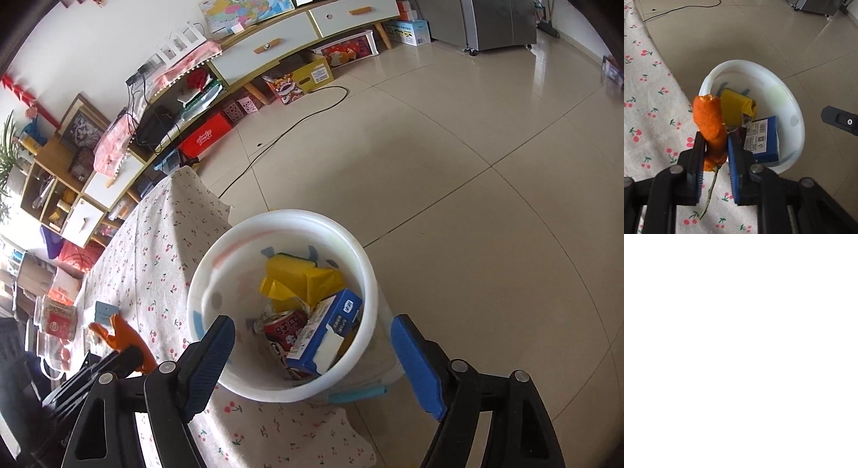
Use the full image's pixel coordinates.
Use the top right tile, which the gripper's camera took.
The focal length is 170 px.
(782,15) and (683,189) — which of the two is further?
(782,15)

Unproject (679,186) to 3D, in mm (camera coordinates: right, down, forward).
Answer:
(-27, 33, 69)

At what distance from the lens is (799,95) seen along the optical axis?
74.3 centimetres

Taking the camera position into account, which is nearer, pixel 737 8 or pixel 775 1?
pixel 737 8

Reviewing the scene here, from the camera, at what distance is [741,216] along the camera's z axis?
16.8cm

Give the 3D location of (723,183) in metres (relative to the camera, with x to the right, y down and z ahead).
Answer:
(-0.017, 0.074, 0.176)

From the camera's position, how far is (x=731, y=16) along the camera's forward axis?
82.4cm

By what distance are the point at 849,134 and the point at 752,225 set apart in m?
0.860

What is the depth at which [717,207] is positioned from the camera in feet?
0.538

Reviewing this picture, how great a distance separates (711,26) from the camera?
2.380 feet

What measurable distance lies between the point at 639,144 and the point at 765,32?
0.908m

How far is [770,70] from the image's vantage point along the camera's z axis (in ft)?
2.424

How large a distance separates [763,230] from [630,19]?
34.2cm

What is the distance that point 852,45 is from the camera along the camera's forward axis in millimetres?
1458

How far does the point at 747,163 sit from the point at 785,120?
240mm

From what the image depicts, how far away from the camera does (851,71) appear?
1.127 m

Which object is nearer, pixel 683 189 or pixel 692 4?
pixel 683 189
